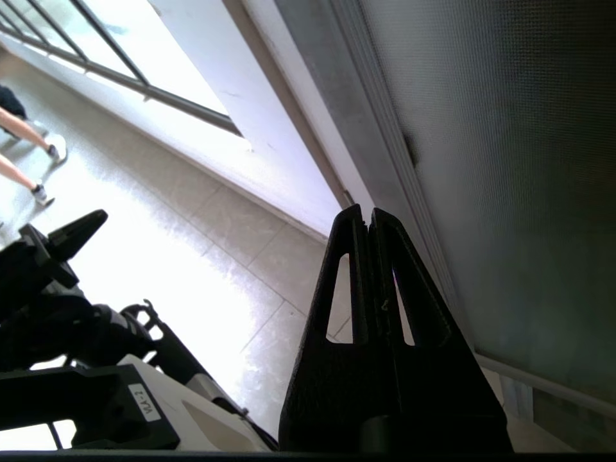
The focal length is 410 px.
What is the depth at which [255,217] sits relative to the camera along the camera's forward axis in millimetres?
2117

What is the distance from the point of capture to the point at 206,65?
3.904 ft

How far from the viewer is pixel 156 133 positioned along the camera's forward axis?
9.354 feet

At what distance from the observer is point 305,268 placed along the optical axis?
1.792 metres

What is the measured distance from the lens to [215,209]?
7.568 feet

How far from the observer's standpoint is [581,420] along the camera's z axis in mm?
732

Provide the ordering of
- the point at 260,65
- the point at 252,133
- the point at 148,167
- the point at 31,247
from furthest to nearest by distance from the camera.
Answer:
the point at 148,167, the point at 252,133, the point at 260,65, the point at 31,247

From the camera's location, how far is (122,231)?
2613 mm

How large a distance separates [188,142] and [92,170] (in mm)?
1407

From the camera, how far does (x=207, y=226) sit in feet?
7.405

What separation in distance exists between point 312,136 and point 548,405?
32.15 inches

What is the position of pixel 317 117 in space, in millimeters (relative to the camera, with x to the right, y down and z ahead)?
(25, -279, 1039)

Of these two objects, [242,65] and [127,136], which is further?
[127,136]

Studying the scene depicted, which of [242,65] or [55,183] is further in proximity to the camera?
[55,183]

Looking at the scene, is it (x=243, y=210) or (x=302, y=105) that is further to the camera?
(x=243, y=210)

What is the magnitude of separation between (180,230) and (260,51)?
5.167 feet

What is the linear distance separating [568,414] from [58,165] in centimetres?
392.6

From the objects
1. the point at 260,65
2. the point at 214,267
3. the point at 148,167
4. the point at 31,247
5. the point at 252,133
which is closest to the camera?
the point at 31,247

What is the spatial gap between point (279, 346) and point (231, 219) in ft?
2.615

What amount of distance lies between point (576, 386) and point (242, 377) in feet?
4.143

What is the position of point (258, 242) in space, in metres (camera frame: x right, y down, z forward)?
(-0.226, 0.053, 2.007)

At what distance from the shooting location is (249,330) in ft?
5.734

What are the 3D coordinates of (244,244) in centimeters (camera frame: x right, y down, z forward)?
(-30.2, 6.6, 205.0)
